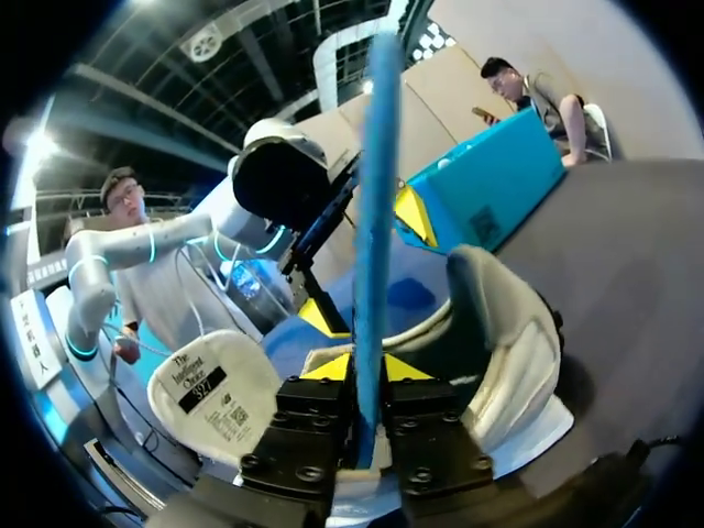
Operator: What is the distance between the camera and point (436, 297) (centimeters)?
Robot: The estimated depth of point (436, 297) from the camera is 31.3 centimeters.
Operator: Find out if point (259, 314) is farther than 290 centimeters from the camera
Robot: No.
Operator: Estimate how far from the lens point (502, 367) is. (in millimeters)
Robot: The z-distance from the camera to point (502, 367) is 82 millimeters.
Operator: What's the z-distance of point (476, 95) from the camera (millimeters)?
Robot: In camera coordinates, point (476, 95) has a depth of 1665 millimeters.
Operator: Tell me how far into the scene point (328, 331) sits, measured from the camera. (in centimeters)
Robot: In camera coordinates, point (328, 331) has a depth of 15.5 centimeters.
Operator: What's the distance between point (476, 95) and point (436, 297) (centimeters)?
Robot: A string stretched from point (476, 95) to point (436, 297) would measure 249.2 centimeters.
